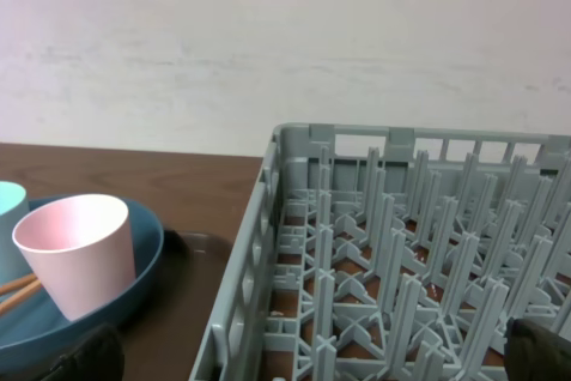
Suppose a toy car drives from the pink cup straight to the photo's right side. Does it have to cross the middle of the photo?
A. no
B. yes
B

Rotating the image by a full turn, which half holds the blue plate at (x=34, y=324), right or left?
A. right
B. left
B

